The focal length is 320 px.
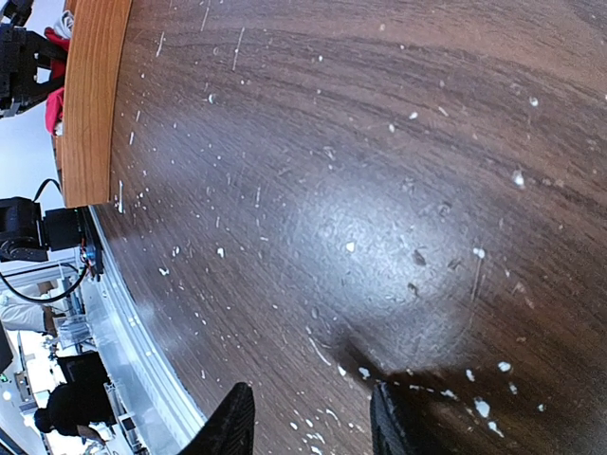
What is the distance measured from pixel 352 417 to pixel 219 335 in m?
0.086

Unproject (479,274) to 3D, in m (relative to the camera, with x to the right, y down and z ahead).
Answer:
(0.041, 0.012, 0.068)

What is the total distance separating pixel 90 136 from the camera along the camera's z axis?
0.787ft

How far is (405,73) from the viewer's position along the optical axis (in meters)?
0.073

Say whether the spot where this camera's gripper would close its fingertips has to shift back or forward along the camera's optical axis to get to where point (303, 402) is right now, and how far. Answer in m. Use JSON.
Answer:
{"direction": "forward", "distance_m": 0.029}

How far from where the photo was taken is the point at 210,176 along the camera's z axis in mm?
141

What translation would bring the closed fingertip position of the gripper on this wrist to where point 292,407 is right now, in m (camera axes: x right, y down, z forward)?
(-0.008, 0.026, 0.035)

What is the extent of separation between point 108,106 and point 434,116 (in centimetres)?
28.1

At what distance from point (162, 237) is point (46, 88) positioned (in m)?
0.200

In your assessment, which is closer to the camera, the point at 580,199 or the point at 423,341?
the point at 580,199

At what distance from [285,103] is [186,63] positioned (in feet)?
0.272

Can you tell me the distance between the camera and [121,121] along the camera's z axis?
232mm

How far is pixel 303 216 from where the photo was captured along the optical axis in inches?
4.11

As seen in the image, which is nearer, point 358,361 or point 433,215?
point 433,215

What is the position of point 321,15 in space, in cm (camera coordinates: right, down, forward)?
(0.4, -6.6, 8.6)

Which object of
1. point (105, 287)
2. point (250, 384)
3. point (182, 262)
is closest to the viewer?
point (250, 384)

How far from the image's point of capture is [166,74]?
162mm

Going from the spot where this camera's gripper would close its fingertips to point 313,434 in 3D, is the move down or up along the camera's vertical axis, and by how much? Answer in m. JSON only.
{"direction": "down", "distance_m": 0.037}

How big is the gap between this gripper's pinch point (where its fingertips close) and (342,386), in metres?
0.017

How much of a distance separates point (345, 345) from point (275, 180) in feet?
0.200

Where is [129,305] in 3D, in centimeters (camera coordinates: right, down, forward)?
(-18.7, 8.4, 29.6)

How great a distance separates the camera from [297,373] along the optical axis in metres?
0.121

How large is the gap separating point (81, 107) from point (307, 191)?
0.249 m

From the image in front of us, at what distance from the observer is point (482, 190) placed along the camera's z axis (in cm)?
6.5

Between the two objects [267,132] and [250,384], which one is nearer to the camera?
[267,132]

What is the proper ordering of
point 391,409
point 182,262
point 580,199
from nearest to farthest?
point 580,199 → point 391,409 → point 182,262

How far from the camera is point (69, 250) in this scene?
14.62 inches
